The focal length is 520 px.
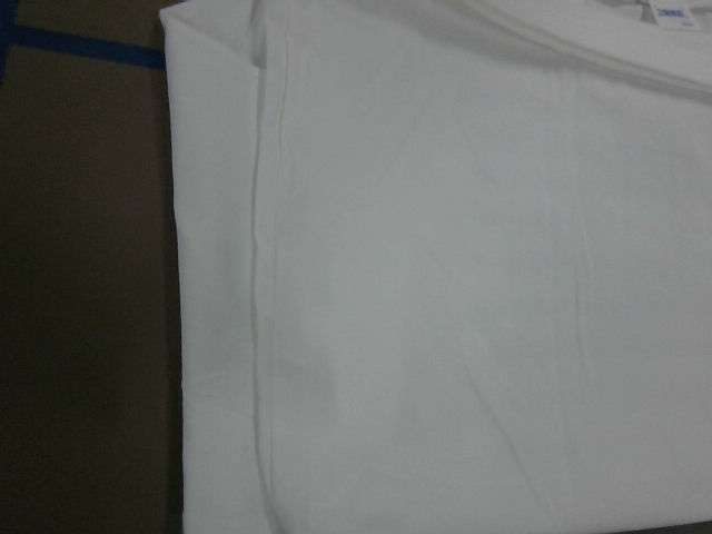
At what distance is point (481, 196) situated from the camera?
0.267 m

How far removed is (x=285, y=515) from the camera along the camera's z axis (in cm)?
22.1

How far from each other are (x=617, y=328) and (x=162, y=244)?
0.235 m

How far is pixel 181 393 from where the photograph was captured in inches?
8.77

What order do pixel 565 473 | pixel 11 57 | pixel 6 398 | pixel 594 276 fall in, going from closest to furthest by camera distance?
pixel 6 398, pixel 11 57, pixel 565 473, pixel 594 276

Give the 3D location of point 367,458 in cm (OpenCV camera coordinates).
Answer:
(0.5, 8.6, 23.4)

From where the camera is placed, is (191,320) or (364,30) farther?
(364,30)

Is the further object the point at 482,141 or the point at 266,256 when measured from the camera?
the point at 482,141

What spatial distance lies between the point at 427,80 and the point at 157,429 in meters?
0.213

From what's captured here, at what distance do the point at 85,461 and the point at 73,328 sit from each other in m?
0.054

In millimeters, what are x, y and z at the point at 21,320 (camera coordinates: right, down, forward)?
(-138, 21, 212)

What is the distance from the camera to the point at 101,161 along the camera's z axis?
0.230 metres

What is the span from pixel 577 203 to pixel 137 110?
228 mm

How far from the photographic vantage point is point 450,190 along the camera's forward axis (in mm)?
264

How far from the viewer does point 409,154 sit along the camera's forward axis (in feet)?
0.856

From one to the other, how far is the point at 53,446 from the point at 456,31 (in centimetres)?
27.8

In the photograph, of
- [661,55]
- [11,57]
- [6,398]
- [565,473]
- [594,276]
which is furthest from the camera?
[661,55]

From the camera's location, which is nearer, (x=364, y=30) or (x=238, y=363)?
(x=238, y=363)

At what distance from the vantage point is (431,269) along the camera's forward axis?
257 mm

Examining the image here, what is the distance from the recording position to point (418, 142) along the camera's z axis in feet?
0.863

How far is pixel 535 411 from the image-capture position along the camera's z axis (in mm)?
259

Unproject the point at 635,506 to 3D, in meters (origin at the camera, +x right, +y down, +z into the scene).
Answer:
(0.143, 0.121, 0.263)

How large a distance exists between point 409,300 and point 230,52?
0.147 m
